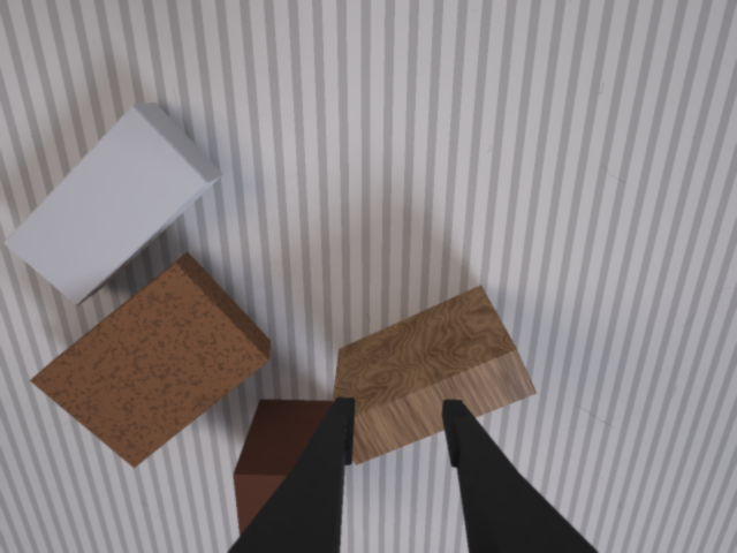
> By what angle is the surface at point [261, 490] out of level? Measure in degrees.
about 0 degrees
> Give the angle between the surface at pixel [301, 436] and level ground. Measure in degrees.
about 90 degrees
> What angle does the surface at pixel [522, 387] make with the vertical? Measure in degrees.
about 90 degrees
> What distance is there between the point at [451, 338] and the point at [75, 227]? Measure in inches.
about 7 inches
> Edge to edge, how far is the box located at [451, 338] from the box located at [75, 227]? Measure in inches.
about 4 inches
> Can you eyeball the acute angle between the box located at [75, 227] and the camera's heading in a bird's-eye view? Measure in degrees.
about 49 degrees
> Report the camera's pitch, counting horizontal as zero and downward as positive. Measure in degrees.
about 68 degrees
